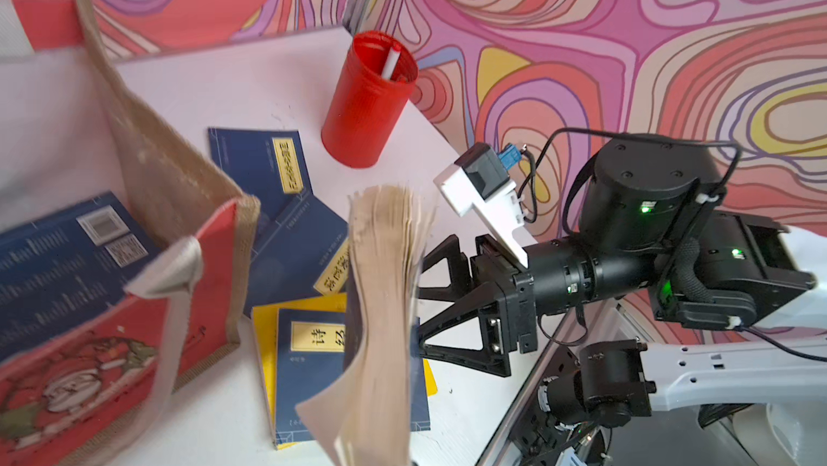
Q: Exceeds 20 centimetres in width: the red pen cup? Write 1 for yes and 0 for no.
A: 0
Q: What's the z-distance of the red pen cup from the camera, in cm? Round it.
A: 51
Q: Please tell me the depth of the yellow title label at column 289, row 171 as seen from the camera. (Unit: cm) Round it.
A: 54
Q: Taking depth into account, what's the distance between the yellow title label at column 289, row 171 and the red pen cup at column 369, row 99, in cm? Round it.
A: 15
